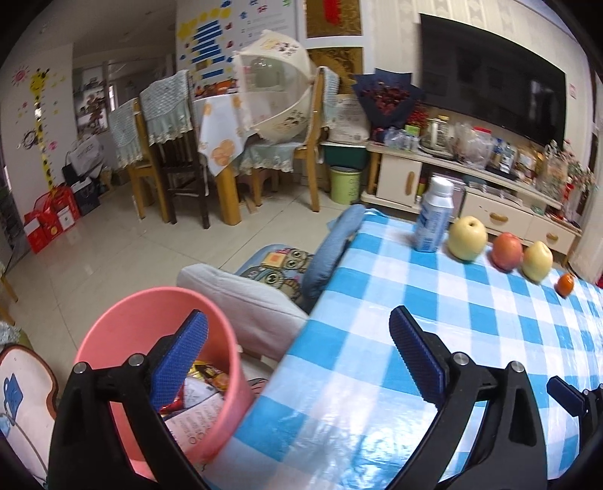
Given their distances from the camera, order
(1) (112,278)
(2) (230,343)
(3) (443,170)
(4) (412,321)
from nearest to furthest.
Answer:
(4) (412,321) → (2) (230,343) → (1) (112,278) → (3) (443,170)

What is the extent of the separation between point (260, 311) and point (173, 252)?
111.5 centimetres

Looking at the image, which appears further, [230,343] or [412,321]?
[230,343]

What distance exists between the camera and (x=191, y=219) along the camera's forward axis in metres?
1.488

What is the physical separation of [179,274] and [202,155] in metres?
0.975

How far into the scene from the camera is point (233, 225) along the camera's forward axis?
139.1cm

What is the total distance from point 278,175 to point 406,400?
5.801ft

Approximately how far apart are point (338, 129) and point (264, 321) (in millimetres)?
1423

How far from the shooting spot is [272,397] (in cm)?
19.6

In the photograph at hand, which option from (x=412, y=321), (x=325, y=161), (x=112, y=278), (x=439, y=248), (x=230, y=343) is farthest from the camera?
(x=325, y=161)

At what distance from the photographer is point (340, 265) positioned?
368mm

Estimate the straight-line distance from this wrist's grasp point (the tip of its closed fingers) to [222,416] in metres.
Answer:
0.112

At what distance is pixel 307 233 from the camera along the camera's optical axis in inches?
51.49

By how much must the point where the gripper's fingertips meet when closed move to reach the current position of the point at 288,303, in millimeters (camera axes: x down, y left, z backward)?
(41, 13, -167)

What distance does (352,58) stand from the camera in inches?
46.32

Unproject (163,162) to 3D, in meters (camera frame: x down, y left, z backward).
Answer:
(-0.538, 0.862, -1.236)

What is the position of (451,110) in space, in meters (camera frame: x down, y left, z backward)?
(-0.884, -0.998, -1.064)

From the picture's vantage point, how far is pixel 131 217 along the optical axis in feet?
5.339

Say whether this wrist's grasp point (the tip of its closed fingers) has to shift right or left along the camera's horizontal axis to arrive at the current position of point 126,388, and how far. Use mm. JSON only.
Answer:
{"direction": "left", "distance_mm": 54}

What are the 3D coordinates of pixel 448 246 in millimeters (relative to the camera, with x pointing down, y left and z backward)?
(0, -304, -397)

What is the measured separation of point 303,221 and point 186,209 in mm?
929

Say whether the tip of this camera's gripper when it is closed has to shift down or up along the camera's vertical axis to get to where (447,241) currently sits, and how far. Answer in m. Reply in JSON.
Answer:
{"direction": "up", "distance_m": 0.045}

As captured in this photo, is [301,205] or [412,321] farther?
[301,205]

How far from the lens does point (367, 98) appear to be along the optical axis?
1116 millimetres

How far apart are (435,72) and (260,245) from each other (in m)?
1.572

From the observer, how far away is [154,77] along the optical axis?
2.984 meters

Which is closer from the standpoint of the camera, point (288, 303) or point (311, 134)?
point (288, 303)
